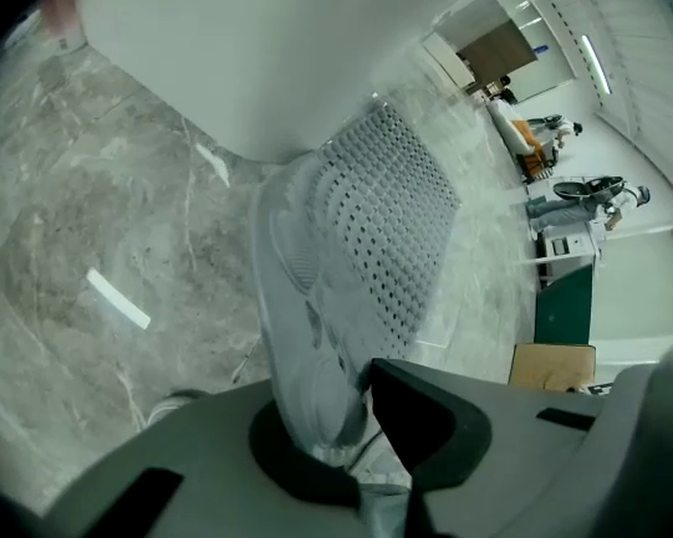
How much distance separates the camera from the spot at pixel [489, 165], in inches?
33.8 inches
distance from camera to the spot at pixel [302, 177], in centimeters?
24.0 centimeters
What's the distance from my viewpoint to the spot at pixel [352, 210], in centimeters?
30.4 centimeters
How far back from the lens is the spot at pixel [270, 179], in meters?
0.241 meters
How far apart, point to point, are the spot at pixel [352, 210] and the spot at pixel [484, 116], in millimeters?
2335 millimeters
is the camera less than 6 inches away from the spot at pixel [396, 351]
no
